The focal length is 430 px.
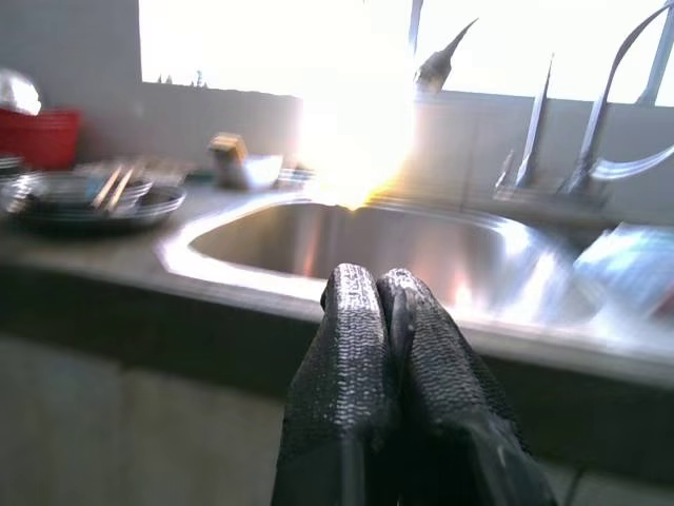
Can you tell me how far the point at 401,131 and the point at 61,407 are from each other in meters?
0.656

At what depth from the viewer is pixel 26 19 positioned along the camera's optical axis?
919mm

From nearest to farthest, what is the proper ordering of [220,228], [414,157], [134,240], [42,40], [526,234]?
[134,240]
[220,228]
[526,234]
[414,157]
[42,40]

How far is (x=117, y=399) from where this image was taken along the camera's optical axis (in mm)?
400

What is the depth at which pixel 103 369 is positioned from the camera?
0.394 meters

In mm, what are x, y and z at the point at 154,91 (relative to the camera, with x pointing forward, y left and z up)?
(896, 382, 329)

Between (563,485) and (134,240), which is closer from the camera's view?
(563,485)

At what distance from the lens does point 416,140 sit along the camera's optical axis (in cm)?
78.8

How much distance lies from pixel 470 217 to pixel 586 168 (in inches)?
7.89

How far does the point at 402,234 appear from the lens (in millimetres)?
767

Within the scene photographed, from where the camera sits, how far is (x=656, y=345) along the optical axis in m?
0.311

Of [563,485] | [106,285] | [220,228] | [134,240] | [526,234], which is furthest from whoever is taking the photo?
[526,234]

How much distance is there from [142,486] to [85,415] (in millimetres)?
90

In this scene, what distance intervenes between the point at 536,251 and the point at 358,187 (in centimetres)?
35.0

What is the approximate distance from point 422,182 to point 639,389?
0.574 m

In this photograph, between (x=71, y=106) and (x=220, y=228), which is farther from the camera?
(x=71, y=106)

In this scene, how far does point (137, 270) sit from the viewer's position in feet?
1.192

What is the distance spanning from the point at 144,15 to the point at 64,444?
81.2 centimetres

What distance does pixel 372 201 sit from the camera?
0.801 meters

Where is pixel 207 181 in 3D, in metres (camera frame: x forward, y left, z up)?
(0.822, 0.247, 0.127)

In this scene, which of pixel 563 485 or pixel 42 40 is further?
pixel 42 40

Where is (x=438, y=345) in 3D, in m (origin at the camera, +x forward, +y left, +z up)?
(0.068, -0.016, -0.015)

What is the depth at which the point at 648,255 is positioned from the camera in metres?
0.428
